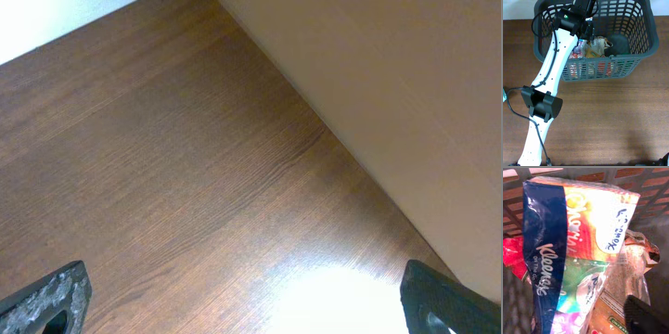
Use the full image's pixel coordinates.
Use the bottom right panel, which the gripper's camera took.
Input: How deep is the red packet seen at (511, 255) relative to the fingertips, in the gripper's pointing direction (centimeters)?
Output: 12.2cm
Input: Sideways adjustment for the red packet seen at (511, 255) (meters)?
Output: left by 0.080m
